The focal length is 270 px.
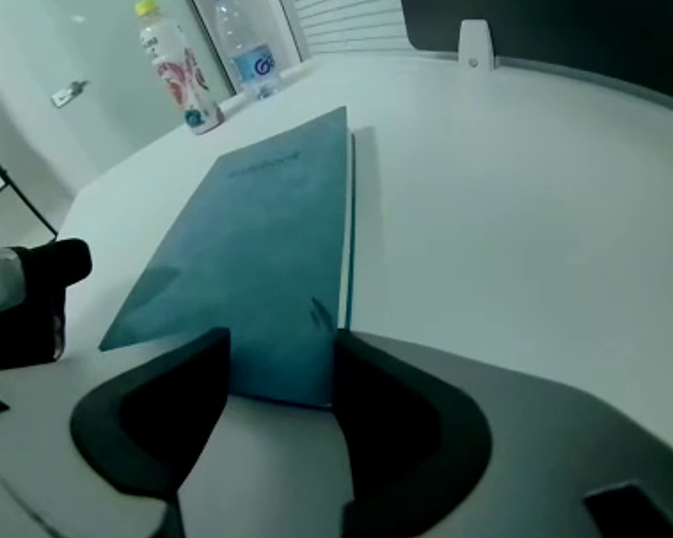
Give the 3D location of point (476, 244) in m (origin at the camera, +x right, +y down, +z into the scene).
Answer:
(0.070, -0.010, 0.132)

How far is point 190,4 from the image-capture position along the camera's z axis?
30.77 inches

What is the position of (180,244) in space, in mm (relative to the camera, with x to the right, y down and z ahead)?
(-93, -11, 144)

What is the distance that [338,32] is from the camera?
0.41 meters

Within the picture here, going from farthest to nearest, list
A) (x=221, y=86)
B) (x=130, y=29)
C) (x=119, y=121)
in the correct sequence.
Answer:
(x=221, y=86)
(x=119, y=121)
(x=130, y=29)

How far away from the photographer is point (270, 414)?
0.357 ft

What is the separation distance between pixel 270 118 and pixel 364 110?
0.13 m

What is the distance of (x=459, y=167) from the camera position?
0.17 meters

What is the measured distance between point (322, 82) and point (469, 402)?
0.42 metres

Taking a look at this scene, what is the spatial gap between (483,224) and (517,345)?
6.4 centimetres

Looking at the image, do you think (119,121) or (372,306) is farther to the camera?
(119,121)

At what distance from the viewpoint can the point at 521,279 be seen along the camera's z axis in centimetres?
11.6

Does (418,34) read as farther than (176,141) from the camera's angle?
No

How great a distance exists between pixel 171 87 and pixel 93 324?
1.081 feet

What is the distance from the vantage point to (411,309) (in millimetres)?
123

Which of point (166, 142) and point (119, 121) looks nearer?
point (166, 142)

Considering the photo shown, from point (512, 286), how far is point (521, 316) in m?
0.01

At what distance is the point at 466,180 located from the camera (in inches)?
6.20

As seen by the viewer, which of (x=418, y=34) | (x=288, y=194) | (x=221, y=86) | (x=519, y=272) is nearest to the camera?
(x=519, y=272)

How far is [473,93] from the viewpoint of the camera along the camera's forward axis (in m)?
0.22

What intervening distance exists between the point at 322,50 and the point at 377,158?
50.2 centimetres

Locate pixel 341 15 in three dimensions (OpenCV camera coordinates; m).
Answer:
(0.032, -0.471, 0.368)

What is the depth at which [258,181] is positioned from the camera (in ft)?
0.51
